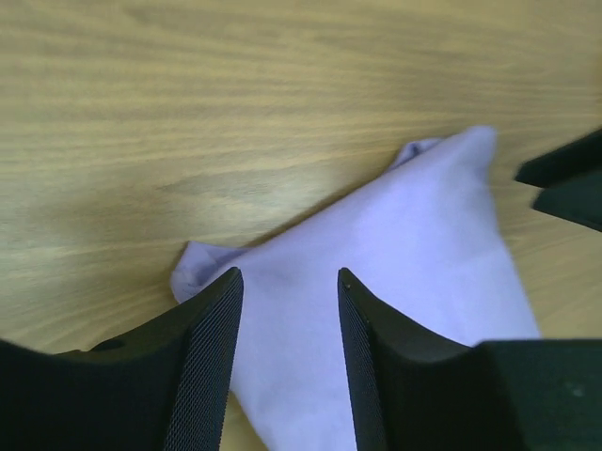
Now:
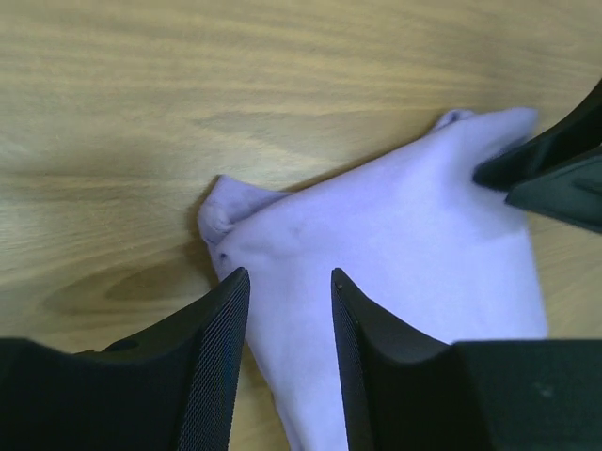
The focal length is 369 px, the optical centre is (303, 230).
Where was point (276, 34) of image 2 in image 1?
[235, 102]
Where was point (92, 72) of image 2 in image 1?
[70, 157]
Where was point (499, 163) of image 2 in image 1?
moved
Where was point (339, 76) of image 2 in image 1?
[299, 131]
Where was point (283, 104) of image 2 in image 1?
[246, 163]
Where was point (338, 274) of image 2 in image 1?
on the gripper
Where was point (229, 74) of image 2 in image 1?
[193, 143]
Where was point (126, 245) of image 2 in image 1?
[104, 302]
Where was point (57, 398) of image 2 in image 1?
on the gripper
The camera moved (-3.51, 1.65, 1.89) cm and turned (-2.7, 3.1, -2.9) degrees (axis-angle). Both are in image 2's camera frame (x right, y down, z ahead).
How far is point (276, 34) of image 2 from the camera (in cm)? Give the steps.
Same point in image 1: (235, 102)
Lens distortion: small
Corrected for the turn = (235, 102) rotated by (2.7, -3.1, 2.9) degrees = (220, 77)
Parallax in x = 220 − 276 = -56 px
Pixels from centre = 220 − 303 = -83 px
Depth = (focal length × move right − pixels from centre × move ahead) ÷ parallax = (369 × (-3.51) − (-83) × 1.89) ÷ (-56) = (-1295.19 − (-156.87)) ÷ (-56) = -1138.32 ÷ (-56) = 20.3 cm
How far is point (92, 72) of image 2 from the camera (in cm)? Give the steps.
Same point in image 1: (70, 157)
Lens distortion: small
Corrected for the turn = (70, 157) rotated by (2.7, -3.1, 2.9) degrees = (43, 123)
Parallax in y = 123 − 72 = 51 px
Pixels from centre = 123 − 230 = -107 px
Depth = (focal length × move down − pixels from centre × move ahead) ÷ parallax = (369 × 1.65 − (-107) × 1.89) ÷ 51 = (608.85 − (-202.23)) ÷ 51 = 811.08 ÷ 51 = 15.9 cm
